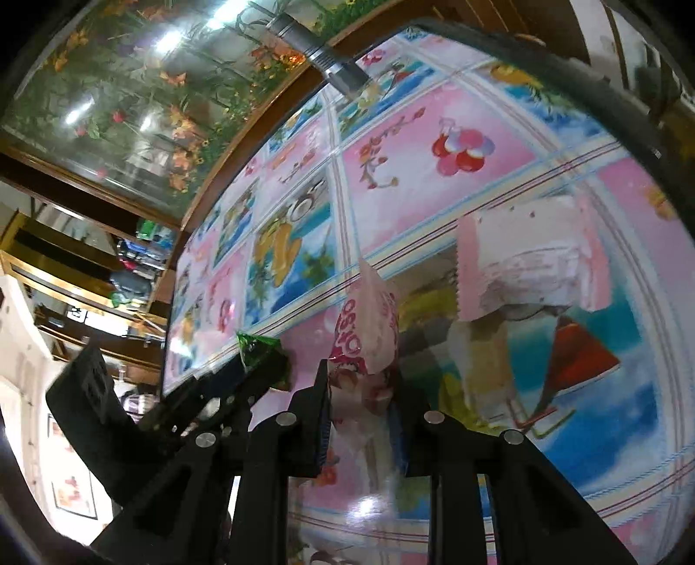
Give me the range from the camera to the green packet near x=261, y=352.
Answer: 0.180 m
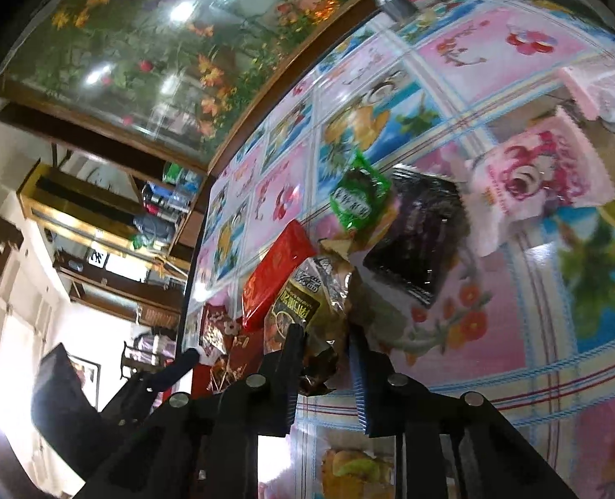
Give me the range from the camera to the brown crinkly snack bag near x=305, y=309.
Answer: 0.127 m
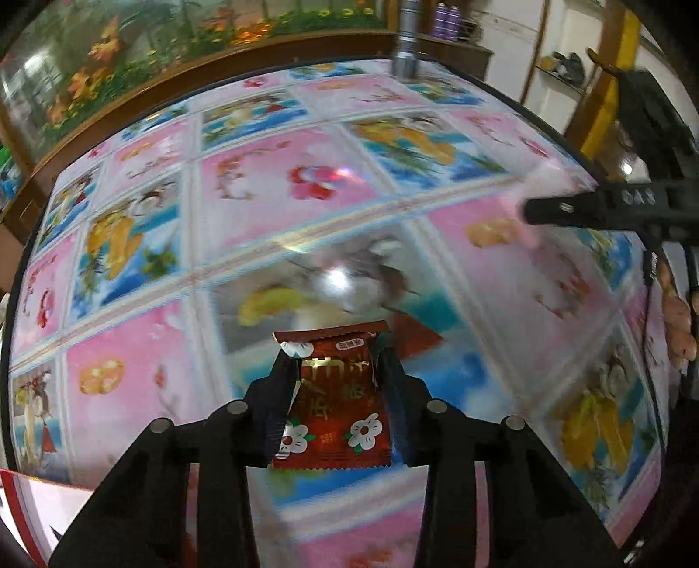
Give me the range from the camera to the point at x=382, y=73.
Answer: 0.337 m
